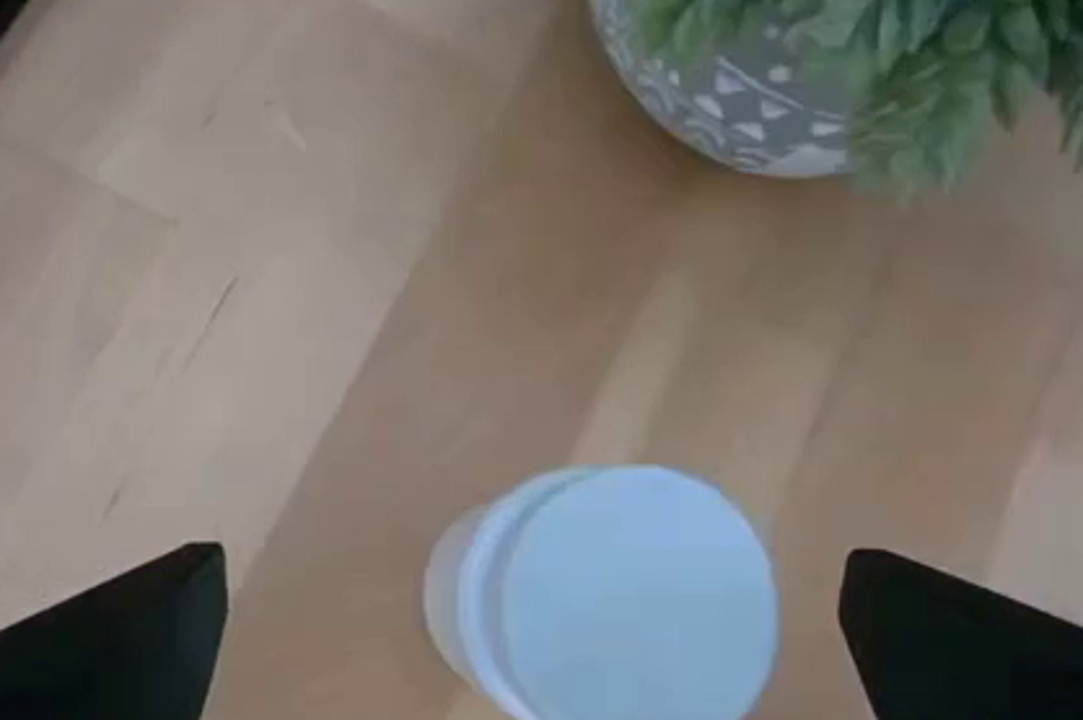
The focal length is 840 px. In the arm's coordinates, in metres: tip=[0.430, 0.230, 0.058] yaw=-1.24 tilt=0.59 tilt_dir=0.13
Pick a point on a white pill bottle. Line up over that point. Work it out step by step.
White pill bottle: pixel (625, 617)
Going straight down, the gripper lands at: (515, 585)
Error right in the image: about 0.012 m
Error up in the image: about -0.004 m
Image right, in the arm's axes = (cos(yaw), sin(yaw)) = (cos(-1.24), sin(-1.24)) = (0.325, -0.946)
Image up, in the arm's axes = (-sin(yaw), cos(yaw)) = (0.946, 0.325)
Move = error right * image right + error up * image up = 0.012 * (0.325, -0.946) + (-0.004) * (0.946, 0.325) = (0.000, -0.013) m
Goal = tip + move = (0.430, 0.230) + (0.000, -0.013) = (0.430, 0.217) m
Length of the move = sqrt(0.000^2 + (-0.013)^2) = 0.013 m
Lined up before moving (within 0.02 m)? 0.013 < 0.02, so yes
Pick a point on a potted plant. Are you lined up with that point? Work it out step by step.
Potted plant: pixel (897, 58)
Going straight down, the gripper lands at: (515, 585)
Error right in the image: about 0.054 m
Error up in the image: about 0.074 m
Image right, in the arm's axes = (cos(yaw), sin(yaw)) = (cos(-1.24), sin(-1.24)) = (0.325, -0.946)
Image up, in the arm's axes = (-sin(yaw), cos(yaw)) = (0.946, 0.325)
Move = error right * image right + error up * image up = 0.054 * (0.325, -0.946) + 0.074 * (0.946, 0.325) = (0.088, -0.027) m
Goal = tip + move = (0.430, 0.230) + (0.088, -0.027) = (0.518, 0.203) m
Length of the move = sqrt(0.088^2 + (-0.027)^2) = 0.092 m
Lined up (within 0.02 m)? 0.092 >= 0.02, so no
